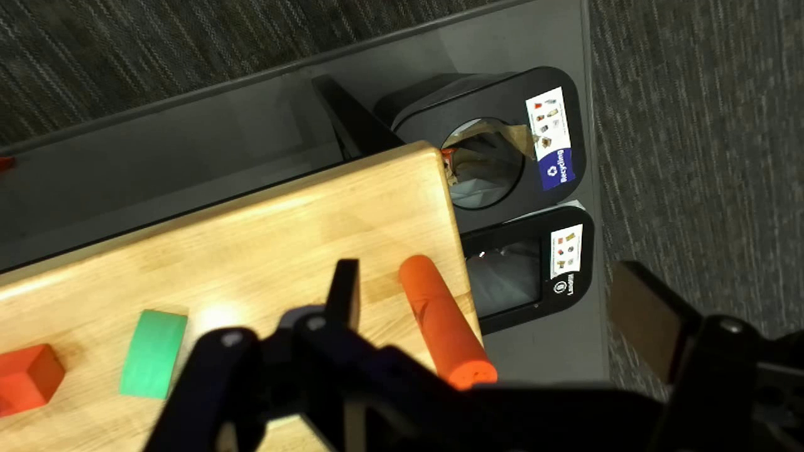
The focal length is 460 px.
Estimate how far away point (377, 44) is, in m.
1.29
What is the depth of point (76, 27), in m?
1.09
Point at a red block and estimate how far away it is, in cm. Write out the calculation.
Position in the image: (32, 377)
Endpoints: (21, 349), (35, 407)
Apparent span = √((35 − 21)² + (407 − 349)²) = 60 px
True span ≈ 5.0 cm
Distance = focal length × true span / apparent span = 460 × 5.0 / 60 = 38.3 cm
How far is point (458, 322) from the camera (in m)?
0.34
